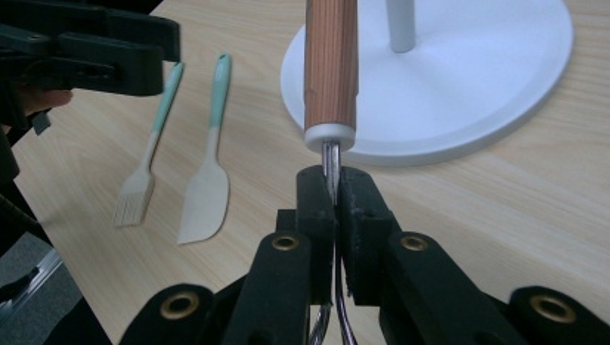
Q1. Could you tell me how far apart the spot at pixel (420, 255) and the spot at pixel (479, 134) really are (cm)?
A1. Around 15.5 cm

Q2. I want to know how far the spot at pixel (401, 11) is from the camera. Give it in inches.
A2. Around 8.6 in

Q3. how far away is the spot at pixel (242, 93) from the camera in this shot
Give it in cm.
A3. Around 30.6 cm

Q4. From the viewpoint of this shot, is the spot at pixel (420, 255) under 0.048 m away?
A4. No

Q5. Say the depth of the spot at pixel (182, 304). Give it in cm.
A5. Around 5.7 cm

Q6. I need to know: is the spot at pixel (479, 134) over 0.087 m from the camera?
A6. Yes

